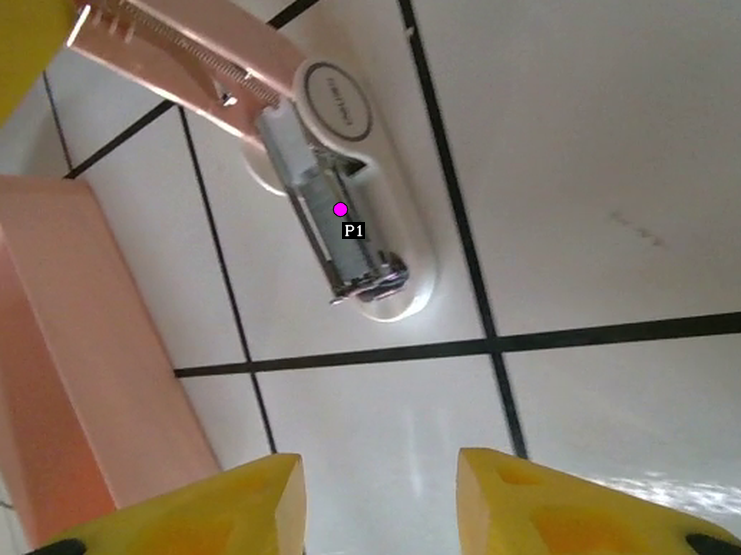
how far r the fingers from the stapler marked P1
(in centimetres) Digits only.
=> 6.7
